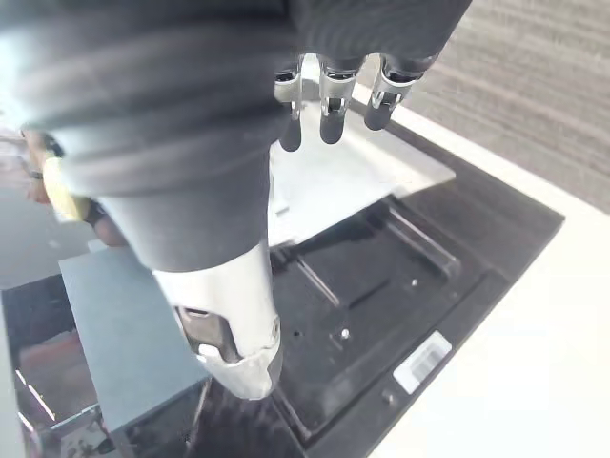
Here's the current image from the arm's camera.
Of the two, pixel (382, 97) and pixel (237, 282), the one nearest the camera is pixel (237, 282).
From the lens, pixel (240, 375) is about 80 millimeters away.
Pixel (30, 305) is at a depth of 150 millimeters.
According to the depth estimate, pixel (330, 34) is 56 millimeters from the camera.
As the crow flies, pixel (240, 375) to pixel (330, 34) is 84 millimeters.
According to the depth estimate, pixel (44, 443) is 106 millimeters from the camera.
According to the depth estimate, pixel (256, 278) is 69 millimeters from the camera.
